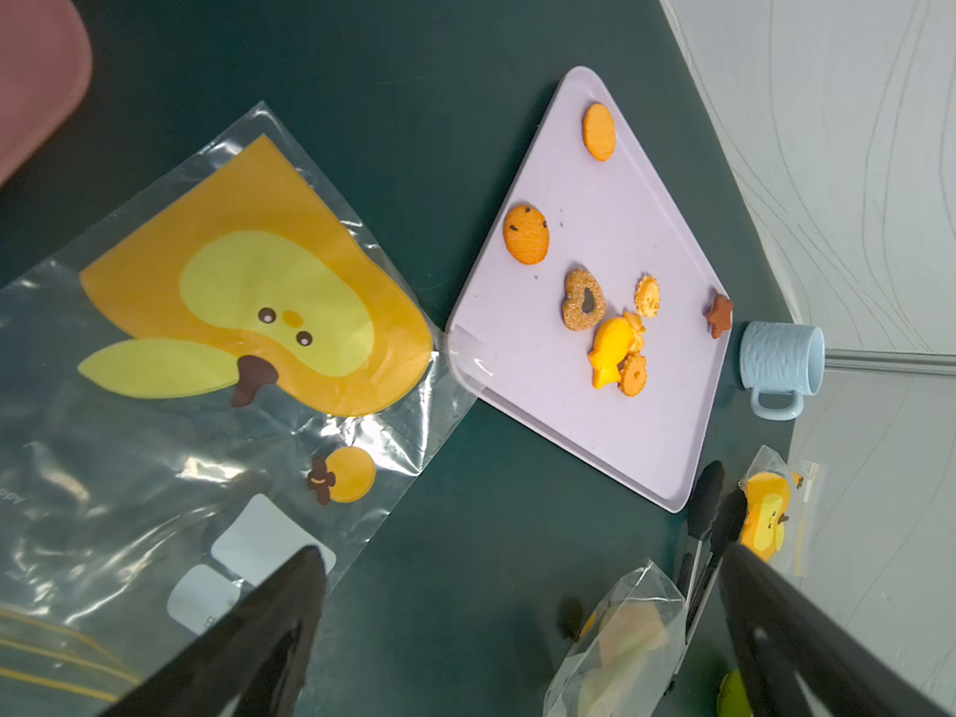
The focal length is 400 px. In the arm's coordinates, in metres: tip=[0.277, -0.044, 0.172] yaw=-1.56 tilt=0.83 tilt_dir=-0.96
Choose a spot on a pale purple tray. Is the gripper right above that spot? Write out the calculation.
Pale purple tray: pixel (617, 225)
Spot straight below the gripper: (321, 440)
Error right in the image ≈ 0.259 m
Error up in the image ≈ 0.143 m
Image right, in the arm's axes = (cos(yaw), sin(yaw)) = (cos(-1.56), sin(-1.56)) = (0.011, -1.000)
Image up, in the arm's axes = (-sin(yaw), cos(yaw)) = (1.000, 0.011)
Move = error right × image right + error up × image up = 0.259 × (0.011, -1.000) + 0.143 × (1.000, 0.011) = (0.146, -0.257) m
Target = tip + move = (0.277, -0.044) + (0.146, -0.257) = (0.423, -0.301) m
Distance to move = √(0.146² + (-0.257)²) = 0.296 m
Lined up (within 0.02 m)? 0.296 ≥ 0.02, so no
